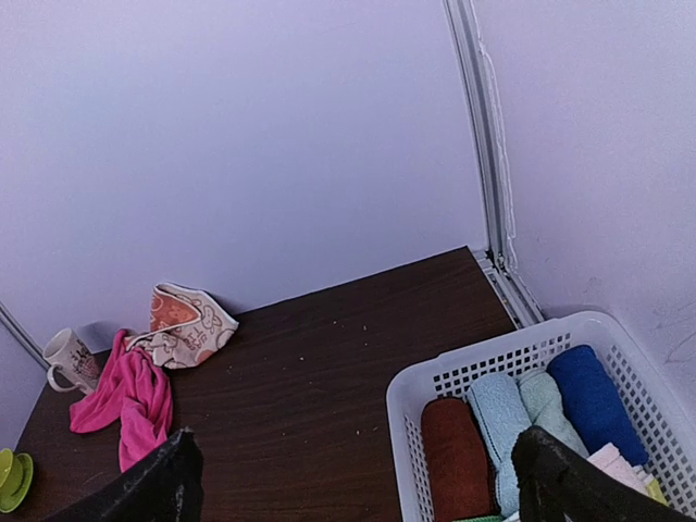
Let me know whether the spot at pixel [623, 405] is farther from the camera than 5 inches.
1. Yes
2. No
1
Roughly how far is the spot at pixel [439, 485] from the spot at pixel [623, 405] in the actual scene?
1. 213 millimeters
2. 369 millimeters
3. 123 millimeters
1
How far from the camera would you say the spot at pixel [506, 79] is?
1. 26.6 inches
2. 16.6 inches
2
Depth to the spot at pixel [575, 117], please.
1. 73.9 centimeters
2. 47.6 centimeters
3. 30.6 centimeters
3
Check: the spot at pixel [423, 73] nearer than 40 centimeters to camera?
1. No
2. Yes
1
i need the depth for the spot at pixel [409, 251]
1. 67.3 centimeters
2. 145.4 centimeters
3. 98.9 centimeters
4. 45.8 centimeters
1
